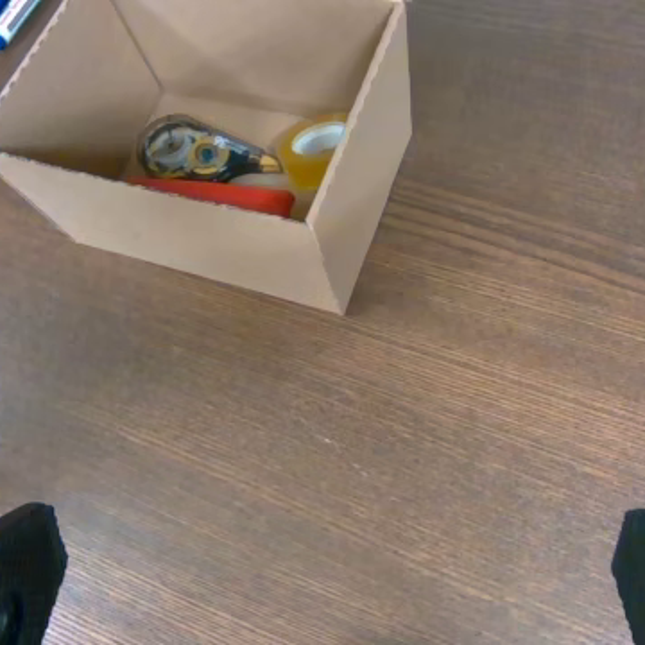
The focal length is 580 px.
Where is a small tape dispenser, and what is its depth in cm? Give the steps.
Location: (189, 151)
Opposite edges: (140, 145), (266, 152)
Apparent size = sqrt((266 - 140)**2 + (152 - 145)**2) = 126 px
Real size ~ 8.9 cm
Depth = focal length * real size / apparent size = 580 * 8.9 / 126 = 41.0 cm
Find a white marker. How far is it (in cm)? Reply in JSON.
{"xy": [0, 33], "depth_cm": 45.5}
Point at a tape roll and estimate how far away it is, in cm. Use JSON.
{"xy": [307, 142], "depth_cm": 36.2}
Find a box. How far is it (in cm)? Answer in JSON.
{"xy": [251, 63], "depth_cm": 36.3}
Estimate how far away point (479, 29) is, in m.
0.404
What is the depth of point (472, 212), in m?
0.352
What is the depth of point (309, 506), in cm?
30.2
